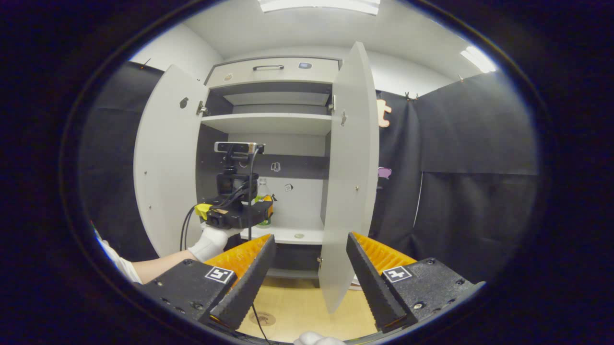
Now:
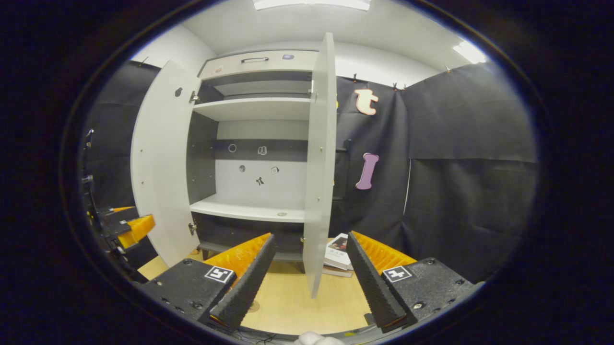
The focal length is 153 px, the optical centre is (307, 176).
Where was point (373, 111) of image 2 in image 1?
[387, 123]
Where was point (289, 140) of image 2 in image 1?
[305, 156]
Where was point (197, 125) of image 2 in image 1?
[206, 139]
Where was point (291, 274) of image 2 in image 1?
[306, 289]
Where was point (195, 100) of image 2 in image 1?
[203, 112]
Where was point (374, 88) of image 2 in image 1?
[387, 98]
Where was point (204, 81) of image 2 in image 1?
[212, 90]
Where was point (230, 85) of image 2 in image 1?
[240, 95]
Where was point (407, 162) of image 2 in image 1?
[419, 174]
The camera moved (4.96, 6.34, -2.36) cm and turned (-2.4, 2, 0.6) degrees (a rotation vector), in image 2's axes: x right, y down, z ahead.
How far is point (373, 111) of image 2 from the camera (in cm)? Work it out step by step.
Match in image 1: (387, 123)
Lens distortion: too large to triangulate
Depth by eye ≈ 98.5 cm
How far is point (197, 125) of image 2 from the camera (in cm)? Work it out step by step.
Match in image 1: (206, 139)
Lens distortion: too large to triangulate
Depth by eye ≈ 48.6 cm
